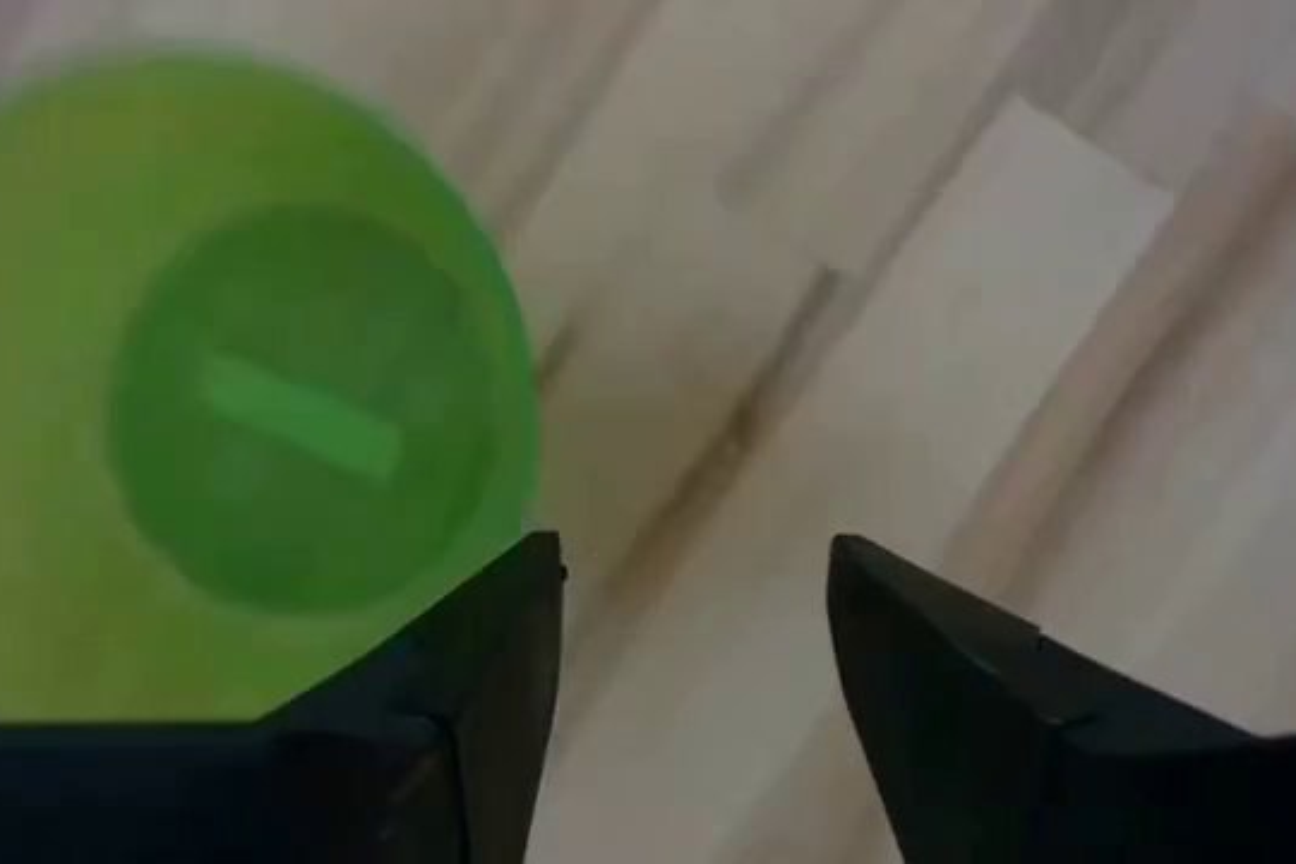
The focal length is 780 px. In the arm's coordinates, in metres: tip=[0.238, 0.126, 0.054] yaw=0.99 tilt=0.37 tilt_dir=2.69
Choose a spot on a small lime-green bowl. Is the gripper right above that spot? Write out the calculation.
Small lime-green bowl: pixel (200, 382)
Going straight down, the gripper lands at: (703, 531)
Gap right in the picture ~ -0.102 m
Gap up in the picture ~ 0.031 m
Picture right, in the arm's axes = (cos(yaw), sin(yaw)) = (cos(0.99), sin(0.99)) = (0.549, 0.836)
Picture up, in the arm's axes = (-sin(yaw), cos(yaw)) = (-0.836, 0.549)
Move = gap right * picture right + gap up * picture up = -0.102 * (0.549, 0.836) + 0.031 * (-0.836, 0.549) = (-0.082, -0.068) m
Target = tip + move = (0.238, 0.126) + (-0.082, -0.068) = (0.156, 0.058) m
Length of the move = sqrt((-0.082)**2 + (-0.068)**2) = 0.107 m
Lined up (within 0.02 m)? 0.107 >= 0.02, so no
